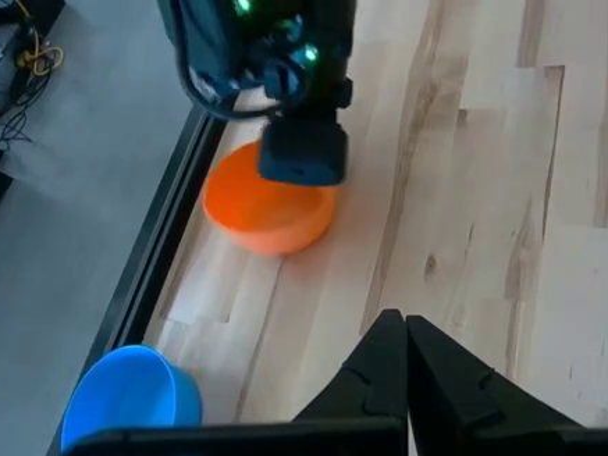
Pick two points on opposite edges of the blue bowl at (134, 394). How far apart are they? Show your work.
Real span ≈ 11.2 cm
Opposite edges: (68, 404), (192, 379)
Apparent span = √((192 - 68)² + (404 - 379)²) = 126 px
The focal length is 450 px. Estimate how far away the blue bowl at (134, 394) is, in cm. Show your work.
Depth = focal length × real span / apparent span = 450 × 11.2 / 126 = 40.0 cm
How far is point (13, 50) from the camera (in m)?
2.667
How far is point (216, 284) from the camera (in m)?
0.444
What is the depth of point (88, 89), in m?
2.460
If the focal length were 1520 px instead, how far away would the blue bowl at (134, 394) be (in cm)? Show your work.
Depth = focal length × real span / apparent span = 1520 × 11.2 / 126 = 135.1 cm
